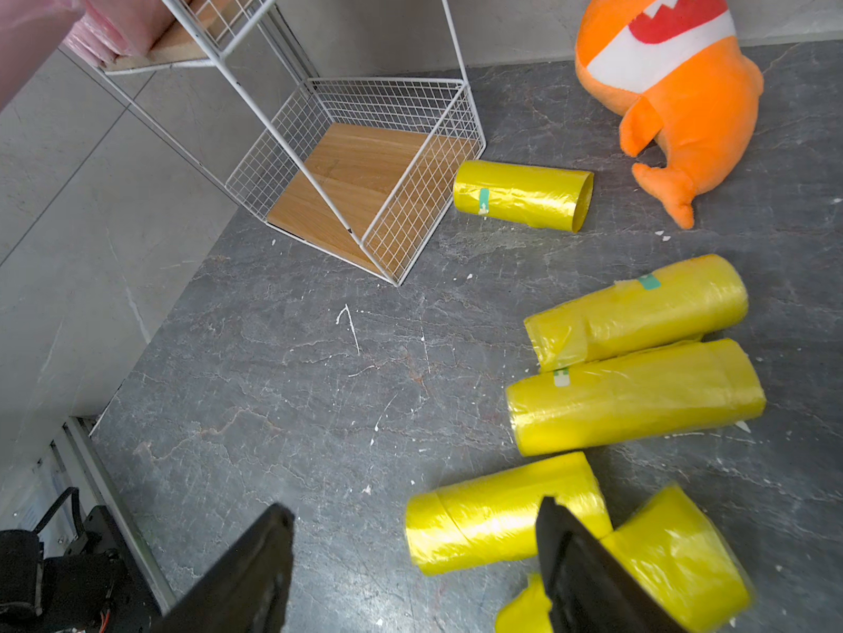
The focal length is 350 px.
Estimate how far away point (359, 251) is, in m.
0.435
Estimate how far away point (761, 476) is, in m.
0.222
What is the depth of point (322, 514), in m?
0.332
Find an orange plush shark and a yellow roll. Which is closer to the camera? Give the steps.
Orange plush shark: at (663, 64), depth ≈ 28.9 cm
Yellow roll: at (540, 196), depth ≈ 32.2 cm
Compare the depths: 28.9 < 32.2
Closer to the camera: orange plush shark
